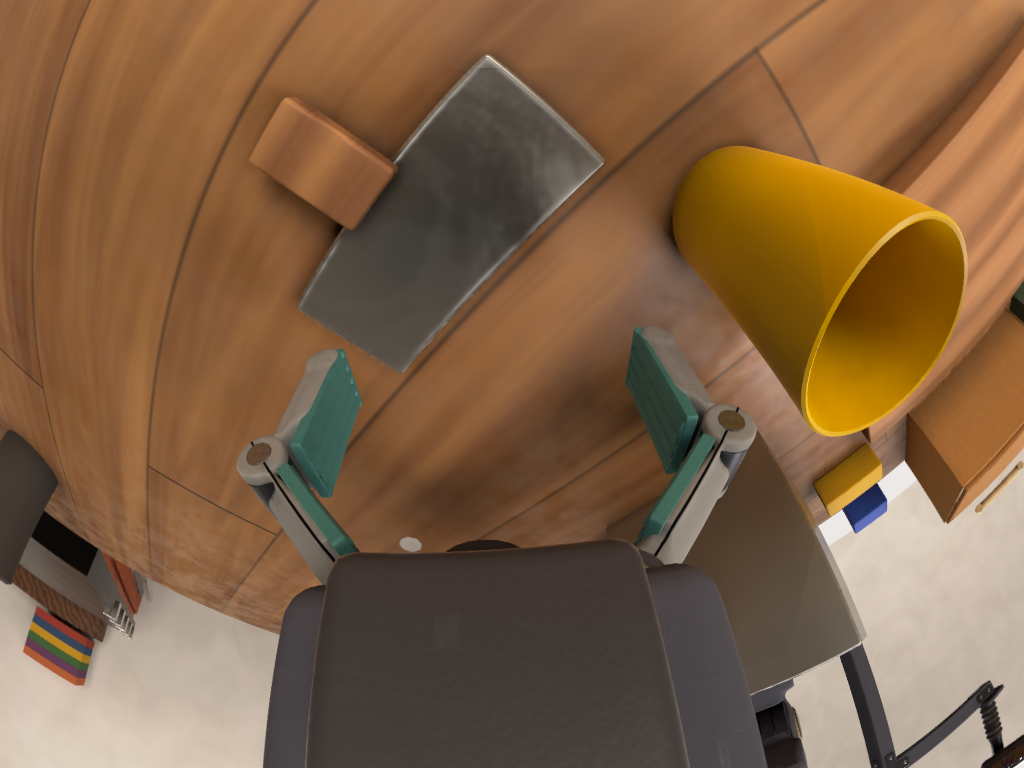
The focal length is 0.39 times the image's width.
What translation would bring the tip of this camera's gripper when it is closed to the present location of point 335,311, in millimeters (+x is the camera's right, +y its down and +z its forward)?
(-69, -25, 25)

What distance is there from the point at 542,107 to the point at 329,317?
12.1 centimetres

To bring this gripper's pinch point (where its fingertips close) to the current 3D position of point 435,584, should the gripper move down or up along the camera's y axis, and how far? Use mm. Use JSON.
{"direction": "down", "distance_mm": 25}

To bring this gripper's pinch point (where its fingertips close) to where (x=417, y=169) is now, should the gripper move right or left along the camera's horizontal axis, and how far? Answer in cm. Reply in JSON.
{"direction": "left", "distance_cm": 2.6}

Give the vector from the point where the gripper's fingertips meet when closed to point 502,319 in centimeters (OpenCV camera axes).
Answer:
(0.3, -2.2, 4.1)

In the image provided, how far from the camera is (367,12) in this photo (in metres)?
0.09

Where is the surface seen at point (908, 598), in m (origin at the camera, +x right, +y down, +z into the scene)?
(3.736, 2.021, 2.064)

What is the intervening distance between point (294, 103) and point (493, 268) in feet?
0.32

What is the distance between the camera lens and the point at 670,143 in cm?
12.9

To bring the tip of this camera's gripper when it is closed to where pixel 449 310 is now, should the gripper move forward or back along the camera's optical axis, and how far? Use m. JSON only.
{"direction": "forward", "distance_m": 0.030}

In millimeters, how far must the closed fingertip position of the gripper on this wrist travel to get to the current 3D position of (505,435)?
96

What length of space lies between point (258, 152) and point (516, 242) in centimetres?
10.3

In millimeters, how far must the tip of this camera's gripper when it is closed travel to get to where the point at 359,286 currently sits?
67

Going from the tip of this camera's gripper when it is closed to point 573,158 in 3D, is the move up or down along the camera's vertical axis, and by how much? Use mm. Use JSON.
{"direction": "up", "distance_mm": 74}

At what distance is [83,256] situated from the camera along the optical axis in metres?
0.12

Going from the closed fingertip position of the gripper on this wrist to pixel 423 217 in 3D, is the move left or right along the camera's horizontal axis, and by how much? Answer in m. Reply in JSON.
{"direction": "left", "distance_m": 0.026}

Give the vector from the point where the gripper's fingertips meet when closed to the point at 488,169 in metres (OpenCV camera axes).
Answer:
(-0.001, -0.070, -0.006)

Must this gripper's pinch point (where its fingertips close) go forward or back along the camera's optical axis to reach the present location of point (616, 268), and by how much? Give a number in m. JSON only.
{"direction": "forward", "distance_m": 0.028}

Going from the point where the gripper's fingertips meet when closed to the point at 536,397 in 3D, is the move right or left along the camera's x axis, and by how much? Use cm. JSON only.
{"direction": "right", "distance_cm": 2.0}

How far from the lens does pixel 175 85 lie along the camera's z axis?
3.52 inches
